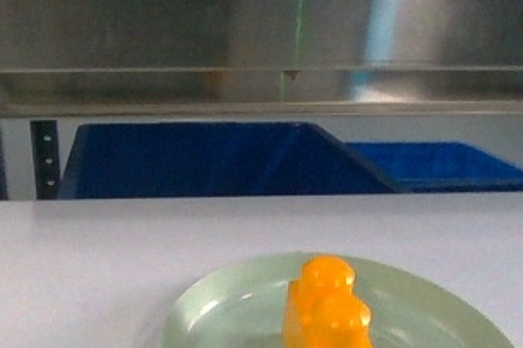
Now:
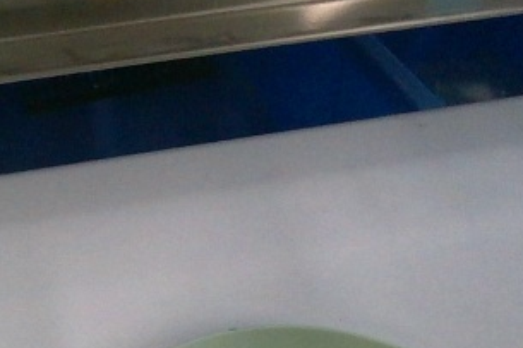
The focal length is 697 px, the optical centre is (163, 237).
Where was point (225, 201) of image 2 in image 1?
[295, 217]
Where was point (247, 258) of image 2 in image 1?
[308, 242]
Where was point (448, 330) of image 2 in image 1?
[430, 282]
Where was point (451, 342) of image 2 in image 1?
[431, 287]
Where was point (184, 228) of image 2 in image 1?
[269, 227]
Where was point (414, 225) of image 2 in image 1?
[413, 237]
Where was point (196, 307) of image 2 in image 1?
[275, 259]
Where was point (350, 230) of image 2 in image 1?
[372, 236]
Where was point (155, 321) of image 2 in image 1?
[251, 262]
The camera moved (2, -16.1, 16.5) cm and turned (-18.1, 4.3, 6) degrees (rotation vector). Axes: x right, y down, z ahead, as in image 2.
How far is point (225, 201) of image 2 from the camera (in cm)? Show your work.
Same point in image 1: (295, 217)
Lens distortion: small
Without the rotation = (295, 217) rotated by (18.1, -4.3, -6) degrees = (233, -23)
Disparity in y = -23 − 201 = -224 px
Pixels from centre = -23 − 237 = -260 px
Depth = (focal length × move down − pixels from centre × move ahead) / disparity = (697 × (-16.1) − (-260) × 16.5) / (-224) = (-11221.7 − (-4290)) / (-224) = -6931.7 / (-224) = 30.9 cm
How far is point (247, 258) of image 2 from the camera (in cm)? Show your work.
Same point in image 1: (308, 242)
Lens distortion: small
Without the rotation = (308, 242) rotated by (18.1, -4.3, -6) degrees = (248, 3)
Disparity in y = 3 − 258 = -255 px
Pixels from centre = 3 − 237 = -234 px
Depth = (focal length × move down − pixels from centre × move ahead) / disparity = (697 × (-16.1) − (-234) × 16.5) / (-255) = (-11221.7 − (-3861)) / (-255) = -7360.7 / (-255) = 28.9 cm
